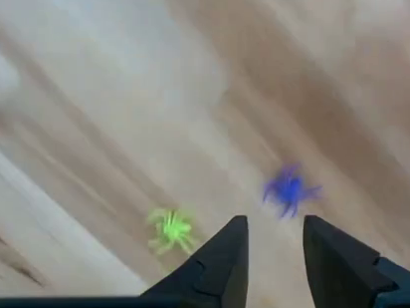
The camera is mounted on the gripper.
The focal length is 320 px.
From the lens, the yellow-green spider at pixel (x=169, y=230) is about 7.8 inches away.
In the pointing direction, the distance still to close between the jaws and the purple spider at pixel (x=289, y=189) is 3.2 inches.
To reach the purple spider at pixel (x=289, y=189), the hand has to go right.
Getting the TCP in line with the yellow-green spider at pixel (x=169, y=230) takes 2.3 inches left and 1.8 inches down.
